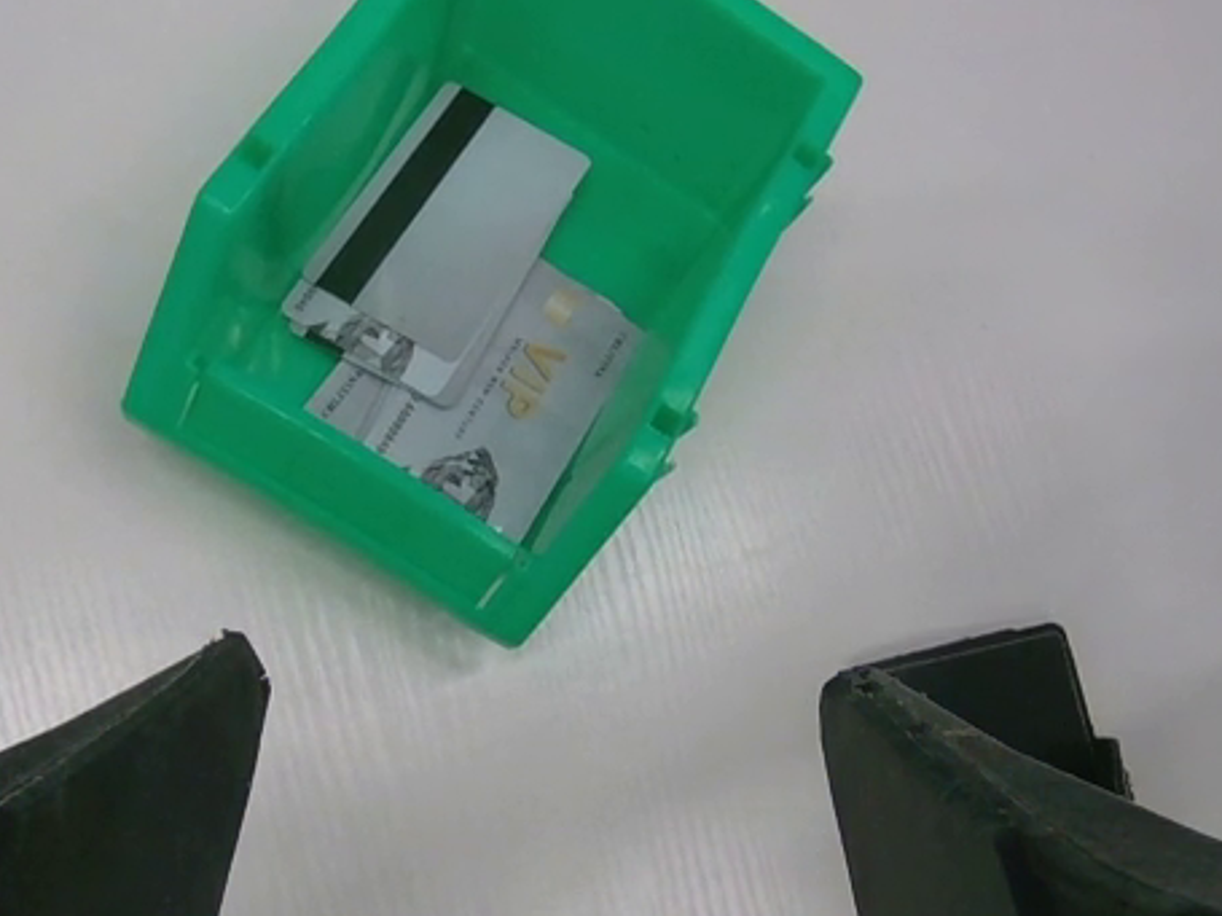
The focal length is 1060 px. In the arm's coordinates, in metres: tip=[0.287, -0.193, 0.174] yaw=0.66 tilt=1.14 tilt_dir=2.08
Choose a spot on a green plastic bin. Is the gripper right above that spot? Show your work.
Green plastic bin: pixel (568, 12)
Spot straight below the gripper: (387, 754)
Error right in the picture ~ 0.036 m
Error up in the picture ~ 0.209 m
Picture right, in the arm's axes = (cos(yaw), sin(yaw)) = (cos(0.66), sin(0.66)) = (0.790, 0.613)
Picture up, in the arm's axes = (-sin(yaw), cos(yaw)) = (-0.613, 0.790)
Move = error right * picture right + error up * picture up = 0.036 * (0.790, 0.613) + 0.209 * (-0.613, 0.790) = (-0.100, 0.187) m
Target = tip + move = (0.287, -0.193) + (-0.100, 0.187) = (0.187, -0.006) m
Distance to move = sqrt((-0.100)**2 + 0.187**2) = 0.212 m
Lined up (within 0.02 m)? 0.212 >= 0.02, so no
